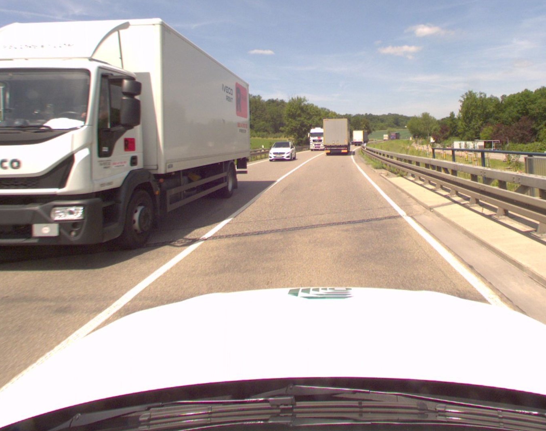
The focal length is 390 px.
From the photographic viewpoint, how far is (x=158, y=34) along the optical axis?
724 cm

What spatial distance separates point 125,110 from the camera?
5920mm

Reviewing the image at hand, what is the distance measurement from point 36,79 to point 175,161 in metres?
2.49

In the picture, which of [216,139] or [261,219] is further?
[216,139]

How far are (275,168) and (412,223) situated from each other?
16.5 meters

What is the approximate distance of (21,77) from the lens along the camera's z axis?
6217 mm

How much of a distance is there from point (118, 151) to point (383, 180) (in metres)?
11.1

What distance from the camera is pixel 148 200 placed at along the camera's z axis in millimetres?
6602

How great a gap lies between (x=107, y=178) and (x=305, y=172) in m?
14.5

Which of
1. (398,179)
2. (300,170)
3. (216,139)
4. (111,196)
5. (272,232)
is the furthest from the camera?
(300,170)

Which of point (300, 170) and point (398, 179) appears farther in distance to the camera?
point (300, 170)

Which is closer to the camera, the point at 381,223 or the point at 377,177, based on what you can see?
the point at 381,223

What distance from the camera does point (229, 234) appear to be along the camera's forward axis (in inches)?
272

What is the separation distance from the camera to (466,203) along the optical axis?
316 inches

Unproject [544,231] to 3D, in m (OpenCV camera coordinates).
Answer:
(3.79, 0.25, 5.27)

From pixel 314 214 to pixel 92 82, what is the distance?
4.83m

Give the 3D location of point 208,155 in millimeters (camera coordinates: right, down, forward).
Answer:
(-1449, -1360, 9026)

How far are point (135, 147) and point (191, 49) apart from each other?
2650mm

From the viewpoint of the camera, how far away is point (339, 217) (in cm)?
796

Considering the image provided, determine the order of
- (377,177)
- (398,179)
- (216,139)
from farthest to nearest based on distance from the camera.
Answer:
(377,177), (398,179), (216,139)

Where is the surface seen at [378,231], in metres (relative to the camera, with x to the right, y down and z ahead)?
(1.77, 0.26, 6.62)

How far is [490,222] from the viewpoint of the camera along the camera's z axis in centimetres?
637

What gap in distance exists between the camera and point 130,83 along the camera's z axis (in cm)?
596
